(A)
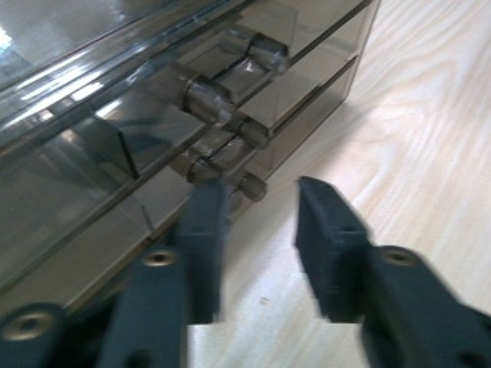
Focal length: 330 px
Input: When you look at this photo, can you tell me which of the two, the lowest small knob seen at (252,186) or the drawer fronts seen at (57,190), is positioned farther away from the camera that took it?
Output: lowest small knob
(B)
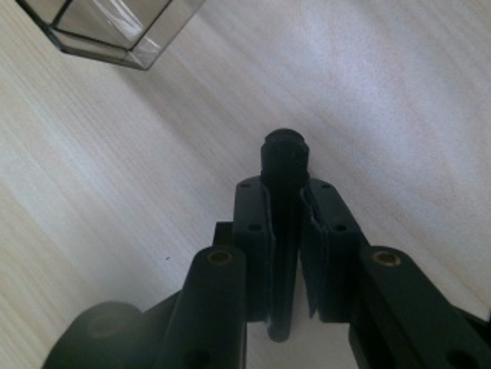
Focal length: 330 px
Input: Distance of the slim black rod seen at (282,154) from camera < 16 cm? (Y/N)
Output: Y
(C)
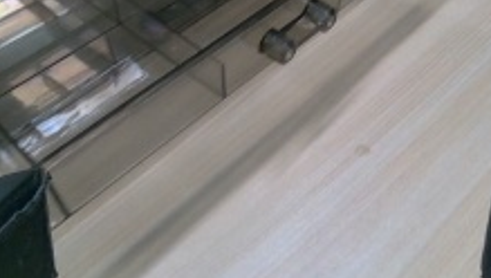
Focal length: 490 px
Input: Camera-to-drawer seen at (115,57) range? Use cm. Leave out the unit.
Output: 24.1
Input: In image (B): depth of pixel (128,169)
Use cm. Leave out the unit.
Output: 13.2
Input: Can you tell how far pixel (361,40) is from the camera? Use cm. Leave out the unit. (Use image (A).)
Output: 18.0
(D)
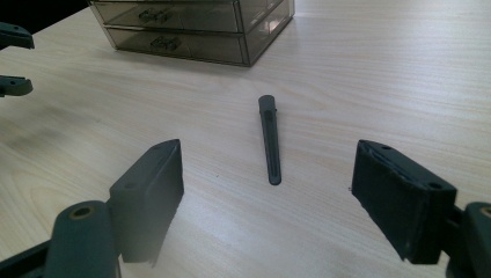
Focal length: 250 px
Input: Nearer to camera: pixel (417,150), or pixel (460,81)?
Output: pixel (417,150)
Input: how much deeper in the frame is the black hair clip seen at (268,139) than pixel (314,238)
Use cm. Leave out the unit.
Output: 4.7
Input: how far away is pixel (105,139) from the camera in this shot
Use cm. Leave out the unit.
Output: 23.2
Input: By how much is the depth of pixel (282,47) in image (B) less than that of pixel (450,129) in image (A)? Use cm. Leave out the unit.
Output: 9.6
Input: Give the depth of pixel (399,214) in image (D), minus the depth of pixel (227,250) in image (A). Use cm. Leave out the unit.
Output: -8.1
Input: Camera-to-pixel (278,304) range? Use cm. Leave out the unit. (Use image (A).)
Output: 14.3
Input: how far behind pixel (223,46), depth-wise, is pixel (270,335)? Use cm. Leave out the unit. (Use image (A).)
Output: 4.9
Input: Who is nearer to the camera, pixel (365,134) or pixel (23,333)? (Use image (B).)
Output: pixel (365,134)
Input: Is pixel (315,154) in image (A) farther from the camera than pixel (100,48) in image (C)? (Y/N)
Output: N
